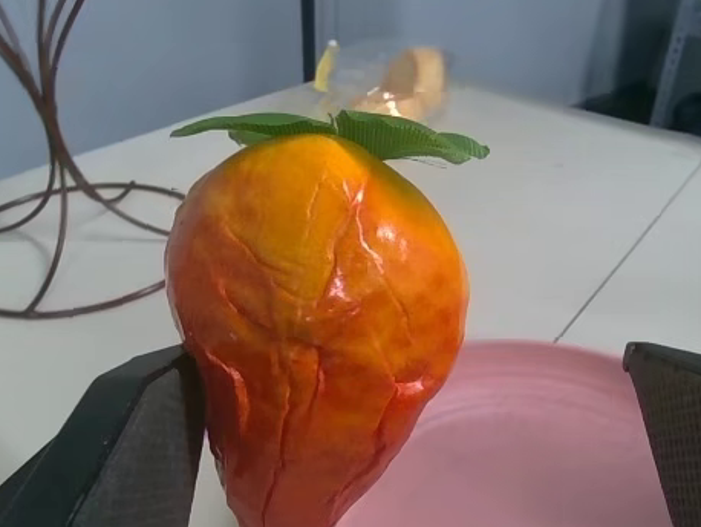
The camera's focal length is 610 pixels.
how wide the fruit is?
4.0 cm.

